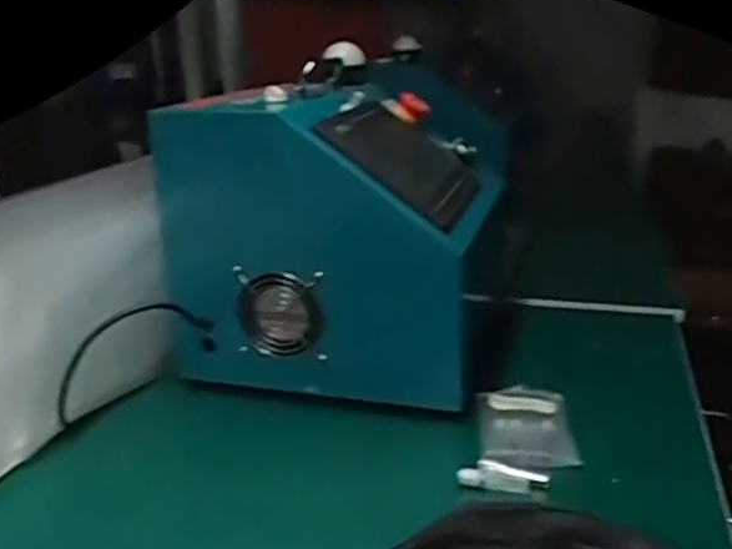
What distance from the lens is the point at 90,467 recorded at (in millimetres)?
659

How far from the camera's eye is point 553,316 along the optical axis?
3.114ft

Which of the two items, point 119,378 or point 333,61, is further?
point 333,61

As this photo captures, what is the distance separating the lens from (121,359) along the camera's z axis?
0.70m

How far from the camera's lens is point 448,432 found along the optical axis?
2.189ft

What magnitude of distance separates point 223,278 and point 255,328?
0.182 feet

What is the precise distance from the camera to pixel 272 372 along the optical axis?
2.362 ft

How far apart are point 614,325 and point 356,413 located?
36.9 cm

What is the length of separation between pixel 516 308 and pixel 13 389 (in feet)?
1.94

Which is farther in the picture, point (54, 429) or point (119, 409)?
point (119, 409)

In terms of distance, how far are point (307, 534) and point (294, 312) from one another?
0.20 metres

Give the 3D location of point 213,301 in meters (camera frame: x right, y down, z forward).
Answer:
(-0.145, 0.026, 0.709)

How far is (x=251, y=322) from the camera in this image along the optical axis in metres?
0.70

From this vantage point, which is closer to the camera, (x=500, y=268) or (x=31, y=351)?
(x=31, y=351)

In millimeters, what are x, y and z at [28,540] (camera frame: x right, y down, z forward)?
(-269, 212, 593)

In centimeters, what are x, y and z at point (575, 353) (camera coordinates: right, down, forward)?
(26.3, 9.9, 93.3)

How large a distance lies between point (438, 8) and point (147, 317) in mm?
1096

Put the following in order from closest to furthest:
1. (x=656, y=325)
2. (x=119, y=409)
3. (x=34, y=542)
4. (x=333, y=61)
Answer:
(x=34, y=542) → (x=119, y=409) → (x=333, y=61) → (x=656, y=325)

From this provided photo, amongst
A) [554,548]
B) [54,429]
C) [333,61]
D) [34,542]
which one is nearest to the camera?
[554,548]

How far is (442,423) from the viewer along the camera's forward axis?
68.0 cm

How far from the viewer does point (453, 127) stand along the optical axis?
4.043 feet

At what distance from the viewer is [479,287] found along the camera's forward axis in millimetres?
931

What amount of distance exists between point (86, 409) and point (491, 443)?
36.9 cm
